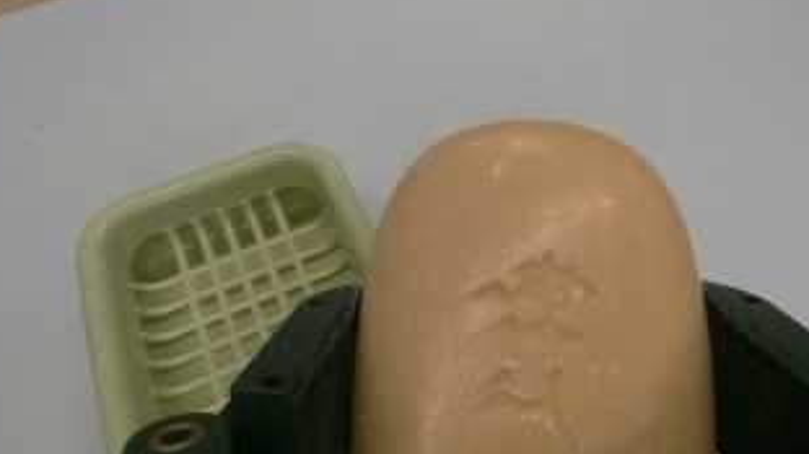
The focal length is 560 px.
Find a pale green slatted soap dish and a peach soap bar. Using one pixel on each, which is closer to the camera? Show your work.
Pale green slatted soap dish: pixel (211, 250), depth ≈ 18.7 cm
Peach soap bar: pixel (532, 424), depth ≈ 6.8 cm
Depths: 6.8 < 18.7
Closer: peach soap bar
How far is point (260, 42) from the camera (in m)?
0.263
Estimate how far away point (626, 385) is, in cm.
7.1
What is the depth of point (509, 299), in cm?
7.3
